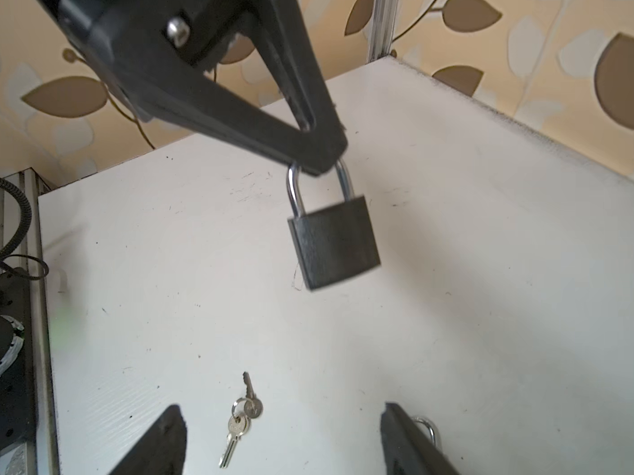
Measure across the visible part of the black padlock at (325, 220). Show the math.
Actual size ≈ 3.1 cm
Edges: (290, 230), (367, 210)
Size in pixels = √((367 - 290)² + (230 - 210)²) = 80 px
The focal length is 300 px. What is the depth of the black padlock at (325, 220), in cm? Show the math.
Distance = focal length · actual size / size in pixels = 300 · 3.1 / 80 = 11.6 cm
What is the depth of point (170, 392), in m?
0.287
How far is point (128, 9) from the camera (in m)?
0.081
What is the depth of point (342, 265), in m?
0.116
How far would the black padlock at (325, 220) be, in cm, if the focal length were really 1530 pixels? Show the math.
Distance = focal length · actual size / size in pixels = 1530 · 3.1 / 80 = 59.3 cm
